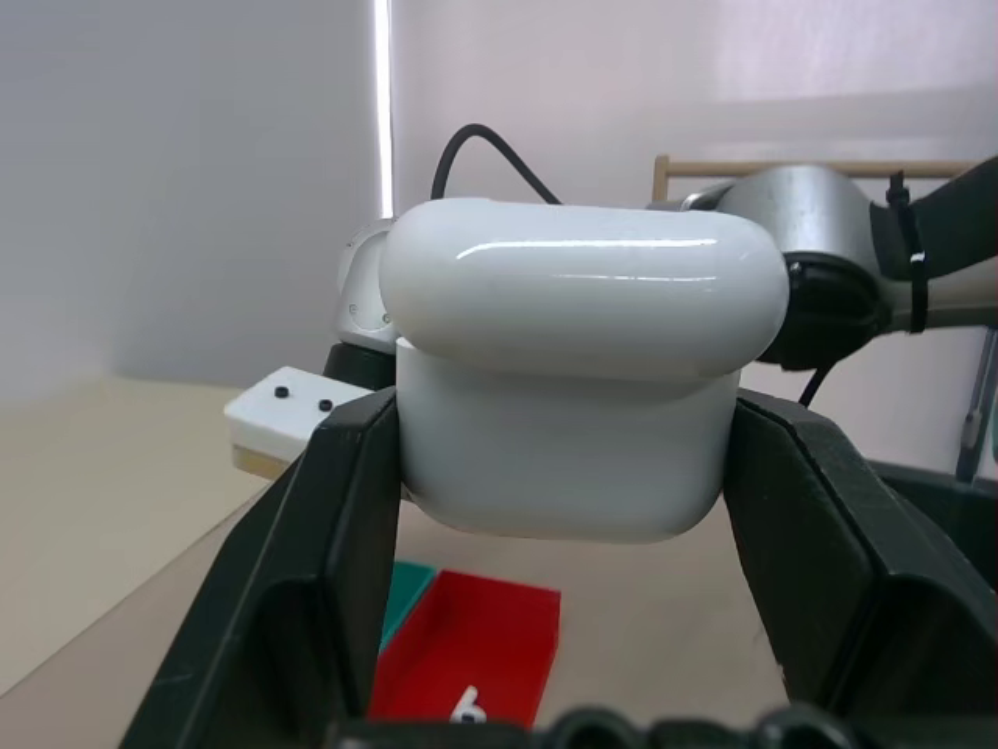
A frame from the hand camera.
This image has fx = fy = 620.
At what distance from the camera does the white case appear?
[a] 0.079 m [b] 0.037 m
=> [a] 0.079 m
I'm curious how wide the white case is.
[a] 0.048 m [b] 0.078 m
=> [a] 0.048 m
